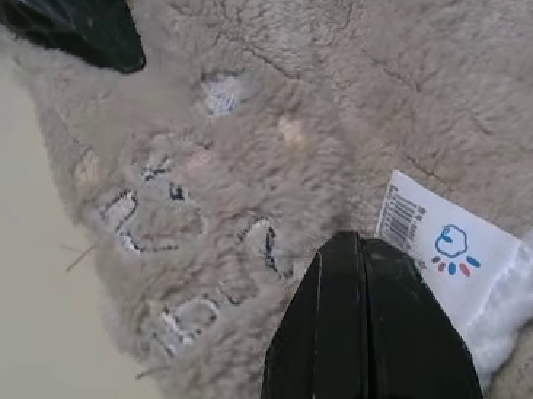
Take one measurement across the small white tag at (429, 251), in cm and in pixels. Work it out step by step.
True size ≈ 2.6 cm
Opposite edges: (378, 222), (491, 286)
Apparent size = √((491 - 378)² + (286 - 222)²) = 130 px
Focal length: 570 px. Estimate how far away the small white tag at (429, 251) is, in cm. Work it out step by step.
Depth = focal length · true size / apparent size = 570 · 2.6 / 130 = 11.4 cm
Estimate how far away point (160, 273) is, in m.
0.118
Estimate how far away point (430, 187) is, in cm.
12.0
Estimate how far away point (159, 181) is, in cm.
13.0
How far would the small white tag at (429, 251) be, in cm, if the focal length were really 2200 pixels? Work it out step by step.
Depth = focal length · true size / apparent size = 2200 · 2.6 / 130 = 44.0 cm
